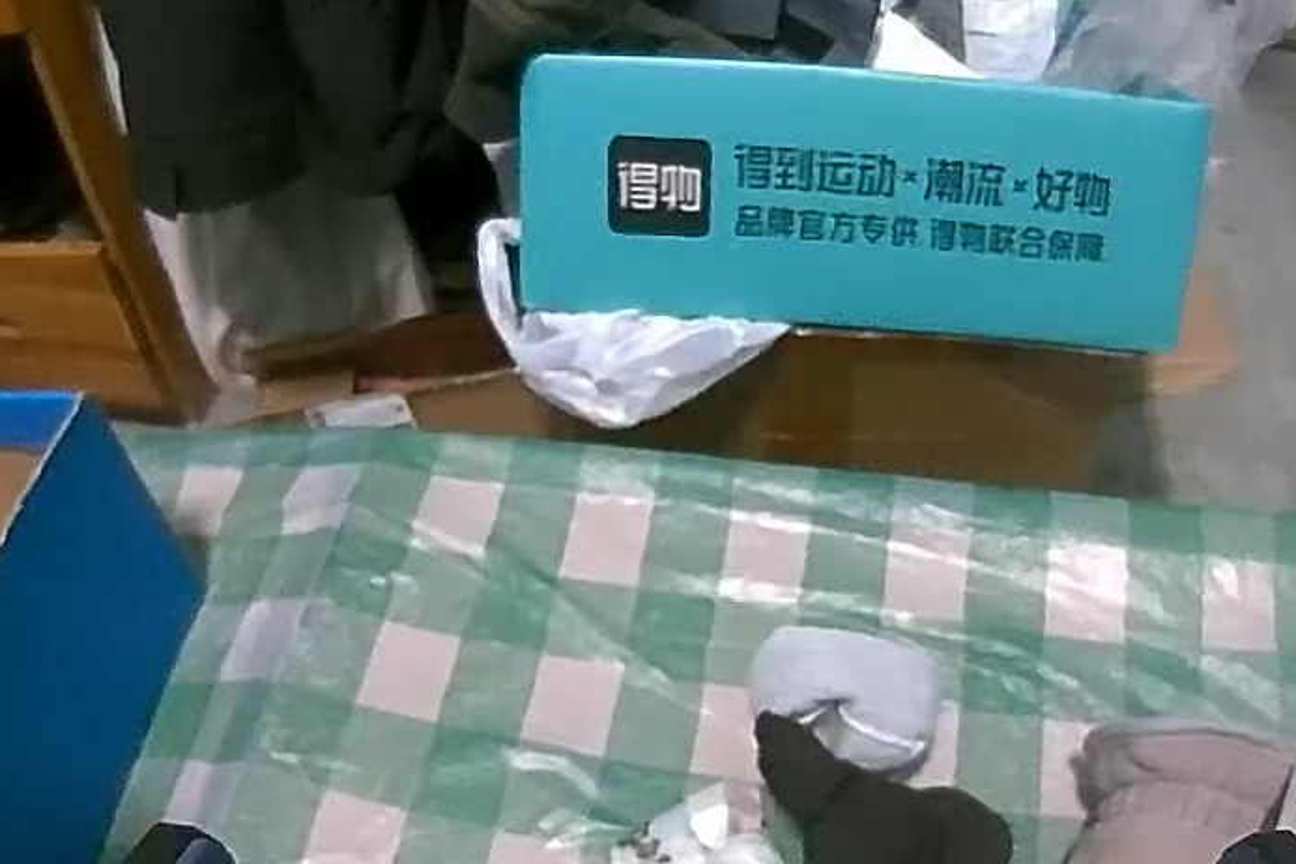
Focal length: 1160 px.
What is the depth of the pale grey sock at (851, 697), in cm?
36.2
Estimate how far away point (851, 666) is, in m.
0.35
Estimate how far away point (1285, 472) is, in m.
0.94
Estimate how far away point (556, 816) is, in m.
0.37
